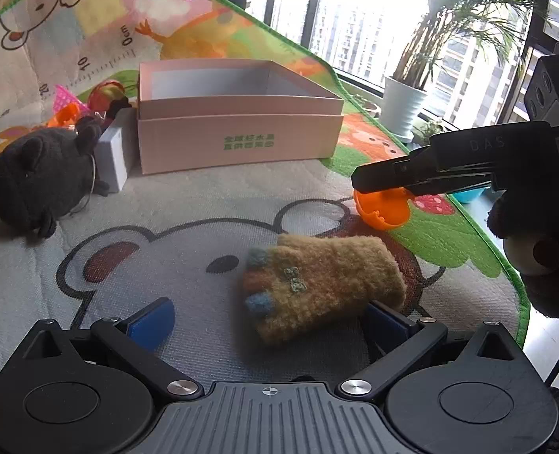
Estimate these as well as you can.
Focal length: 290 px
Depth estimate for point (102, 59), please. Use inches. 17.3 inches.
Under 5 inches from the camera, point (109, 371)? Yes.
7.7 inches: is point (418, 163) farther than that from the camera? No.
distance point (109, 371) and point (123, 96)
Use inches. 13.6 inches.
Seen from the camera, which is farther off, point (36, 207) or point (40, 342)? Point (36, 207).
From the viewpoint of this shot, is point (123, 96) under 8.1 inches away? No.
